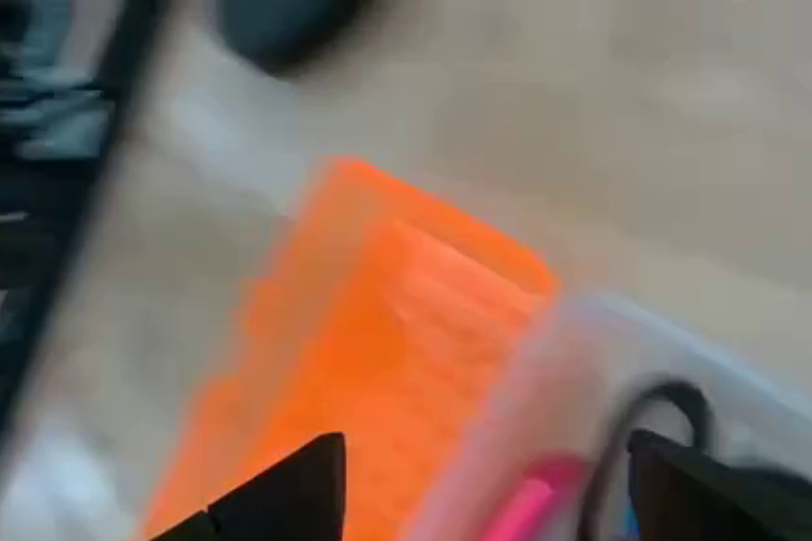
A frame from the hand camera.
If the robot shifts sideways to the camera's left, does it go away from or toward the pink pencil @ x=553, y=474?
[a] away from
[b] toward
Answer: [a] away from
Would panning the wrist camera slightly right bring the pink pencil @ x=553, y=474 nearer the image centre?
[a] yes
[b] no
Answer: [a] yes
